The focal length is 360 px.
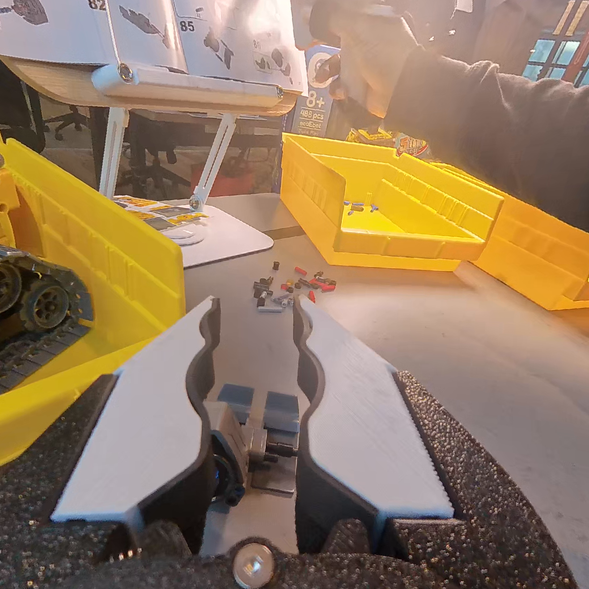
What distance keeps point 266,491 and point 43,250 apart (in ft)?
0.759

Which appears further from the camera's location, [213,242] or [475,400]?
[213,242]

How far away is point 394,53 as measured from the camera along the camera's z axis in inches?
14.94

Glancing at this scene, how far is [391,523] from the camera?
0.060 m

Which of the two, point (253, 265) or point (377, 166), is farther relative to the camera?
point (377, 166)

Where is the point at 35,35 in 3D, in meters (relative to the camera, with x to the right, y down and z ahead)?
(-0.169, -0.166, 0.242)

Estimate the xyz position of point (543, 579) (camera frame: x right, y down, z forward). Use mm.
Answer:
(37, 43, 53)

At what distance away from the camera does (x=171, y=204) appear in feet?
1.798

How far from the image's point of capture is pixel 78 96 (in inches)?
10.63

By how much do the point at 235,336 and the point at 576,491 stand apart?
0.256 meters

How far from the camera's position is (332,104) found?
0.644 m

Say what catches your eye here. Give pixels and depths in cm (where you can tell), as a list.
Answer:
- grey table [485, 396]: 29.9 cm
- dark sleeve [531, 141]: 34.8 cm
- yellow bin [113, 243]: 23.0 cm
- small grey brick assembly [253, 434]

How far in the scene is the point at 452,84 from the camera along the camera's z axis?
1.206 feet

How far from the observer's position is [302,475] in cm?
7.2

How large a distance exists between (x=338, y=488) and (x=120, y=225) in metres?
0.207

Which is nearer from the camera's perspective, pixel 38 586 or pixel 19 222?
pixel 38 586

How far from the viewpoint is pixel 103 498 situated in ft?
0.191

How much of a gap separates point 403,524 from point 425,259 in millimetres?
461
